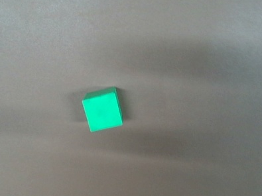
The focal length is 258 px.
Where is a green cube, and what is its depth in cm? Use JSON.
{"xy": [104, 110], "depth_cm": 25.5}
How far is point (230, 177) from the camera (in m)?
0.31
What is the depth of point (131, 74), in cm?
27.9
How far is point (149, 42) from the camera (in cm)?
26.8
